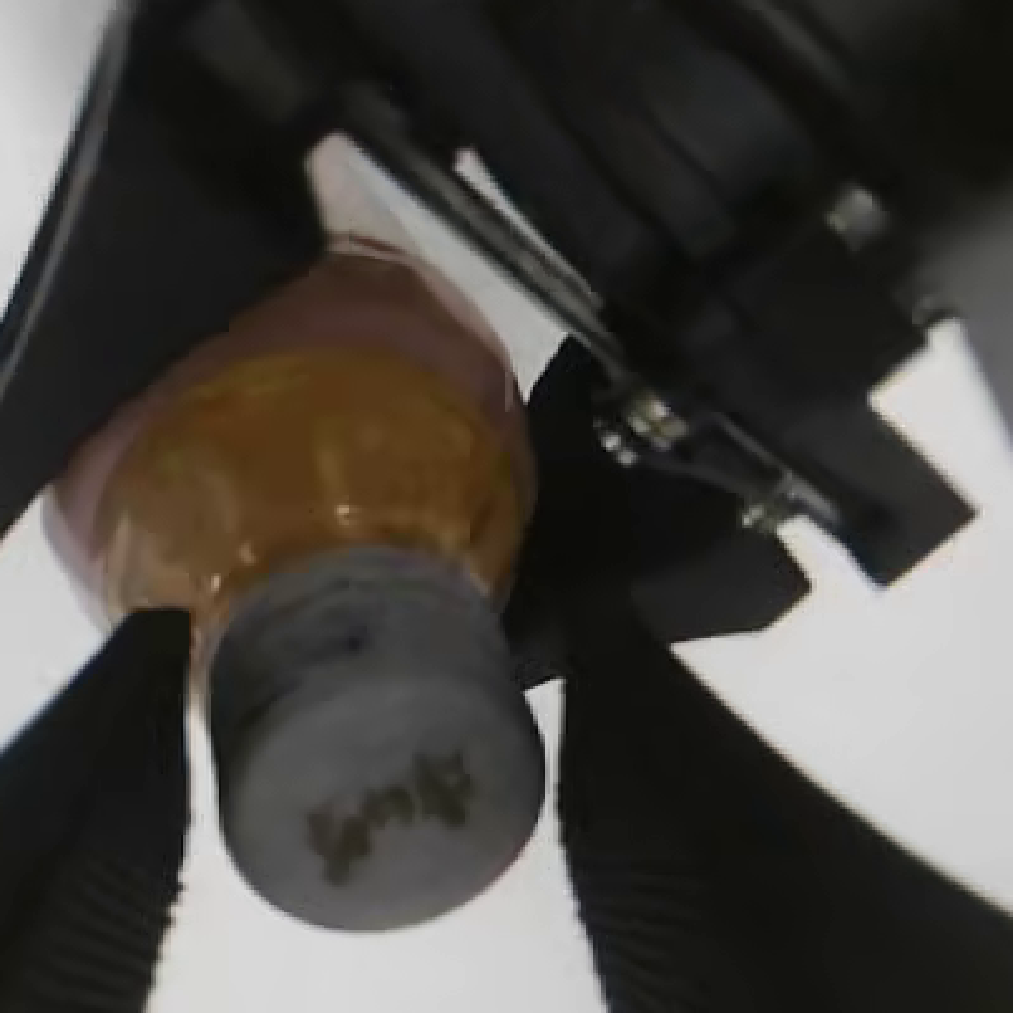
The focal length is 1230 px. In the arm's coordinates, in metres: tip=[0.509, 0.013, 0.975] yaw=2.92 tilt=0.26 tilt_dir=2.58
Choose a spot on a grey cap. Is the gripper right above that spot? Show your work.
Grey cap: pixel (378, 783)
Going straight down, the gripper lands at: (383, 704)
Gap right in the picture ≈ -0.004 m
Gap up in the picture ≈ 0.006 m, ignoring height (the point only appears below the landing spot because of the viewpoint)
Picture right, in the arm's axes = (cos(yaw), sin(yaw)) = (cos(2.92), sin(2.92)) = (-0.976, 0.220)
Picture up, in the arm's axes = (-sin(yaw), cos(yaw)) = (-0.220, -0.976)
Move = gap right * picture right + gap up * picture up = -0.004 * (-0.976, 0.220) + 0.006 * (-0.220, -0.976) = (0.003, -0.007) m
Target = tip + move = (0.509, 0.013) + (0.003, -0.007) = (0.512, 0.006) m
Distance to move = sqrt(0.003^2 + (-0.007)^2) = 0.008 m
Lined up (within 0.02 m)? 0.008 < 0.02, so yes
